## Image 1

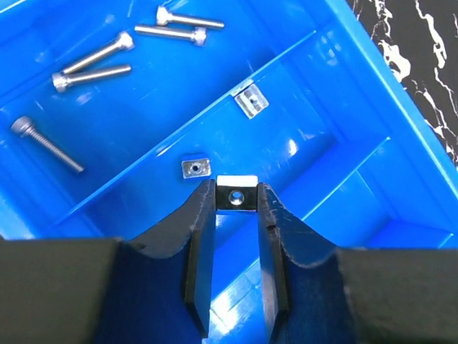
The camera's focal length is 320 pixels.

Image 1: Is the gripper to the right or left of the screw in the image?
right

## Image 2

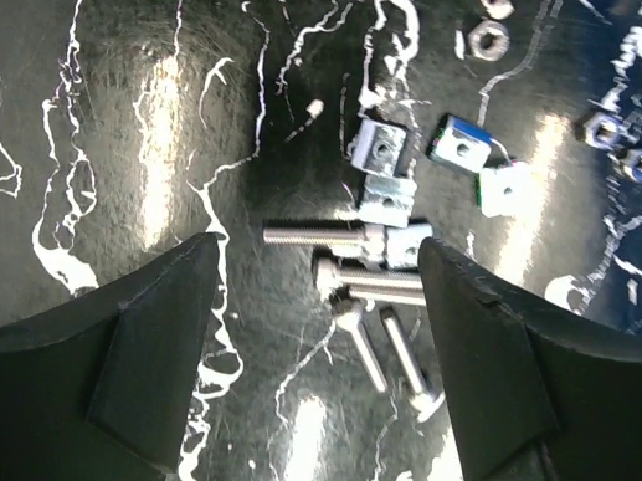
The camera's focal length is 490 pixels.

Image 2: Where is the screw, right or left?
right

